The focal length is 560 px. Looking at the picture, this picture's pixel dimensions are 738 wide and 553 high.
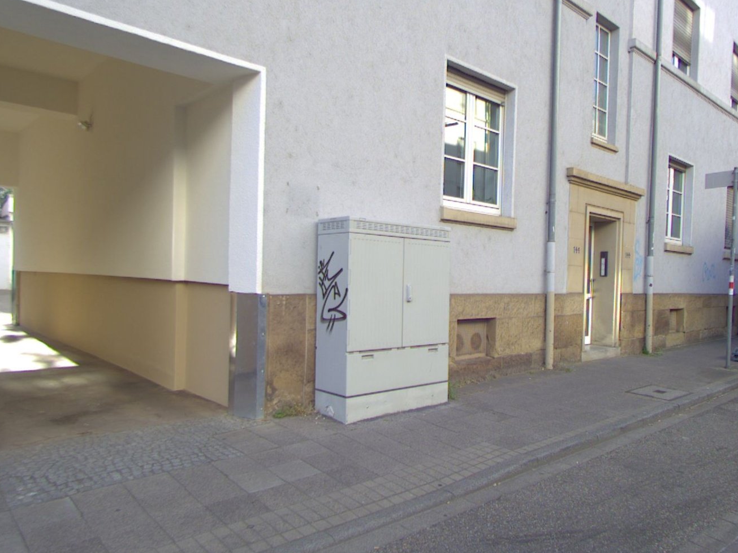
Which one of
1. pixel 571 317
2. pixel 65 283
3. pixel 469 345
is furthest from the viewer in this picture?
pixel 65 283

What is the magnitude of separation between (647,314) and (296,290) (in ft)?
25.9

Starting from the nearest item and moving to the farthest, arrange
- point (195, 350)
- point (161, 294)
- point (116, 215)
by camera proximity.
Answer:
point (195, 350)
point (161, 294)
point (116, 215)

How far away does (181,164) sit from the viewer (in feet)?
20.8

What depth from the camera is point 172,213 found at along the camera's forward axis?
632 centimetres

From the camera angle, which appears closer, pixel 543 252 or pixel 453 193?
pixel 453 193

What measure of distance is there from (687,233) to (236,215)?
10.8m

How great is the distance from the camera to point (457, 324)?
22.5 ft

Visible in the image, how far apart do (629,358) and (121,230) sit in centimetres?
808

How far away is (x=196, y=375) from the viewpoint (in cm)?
626

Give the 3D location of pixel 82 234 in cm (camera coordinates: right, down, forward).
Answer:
(-448, -63, 904)

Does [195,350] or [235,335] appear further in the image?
[195,350]

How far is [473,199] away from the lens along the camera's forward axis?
24.2ft

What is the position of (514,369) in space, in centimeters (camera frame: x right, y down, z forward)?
(205, 126, 773)

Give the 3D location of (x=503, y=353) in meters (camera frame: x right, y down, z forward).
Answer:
(1.84, 1.01, 7.52)

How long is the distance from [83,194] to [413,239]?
6.02 meters

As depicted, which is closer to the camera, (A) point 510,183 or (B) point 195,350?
(B) point 195,350

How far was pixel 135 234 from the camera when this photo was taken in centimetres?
725

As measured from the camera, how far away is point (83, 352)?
8.76 meters

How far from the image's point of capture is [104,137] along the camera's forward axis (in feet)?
26.9

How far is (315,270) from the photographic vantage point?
556 cm

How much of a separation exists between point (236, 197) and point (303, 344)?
1.48 meters

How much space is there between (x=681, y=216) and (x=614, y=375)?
6.39 meters
